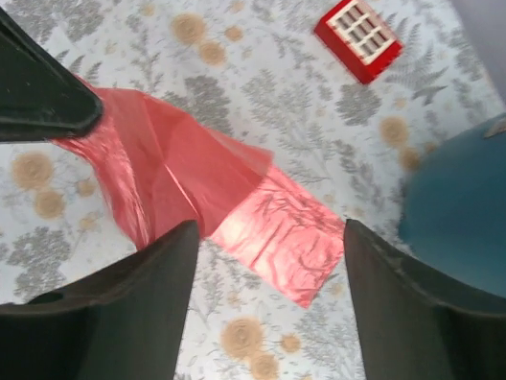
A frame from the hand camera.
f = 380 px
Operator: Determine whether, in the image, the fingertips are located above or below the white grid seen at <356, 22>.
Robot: The fingertips appear below the white grid seen at <356, 22> in the image.
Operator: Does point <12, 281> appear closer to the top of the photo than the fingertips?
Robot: No.
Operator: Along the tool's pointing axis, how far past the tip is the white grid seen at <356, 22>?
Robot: The along-axis distance from the fingertips to the white grid seen at <356, 22> works out to 36.8 cm.
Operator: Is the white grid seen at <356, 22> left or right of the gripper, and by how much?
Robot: Taken left-right from the claw, the white grid seen at <356, 22> is located 10.1 cm right.
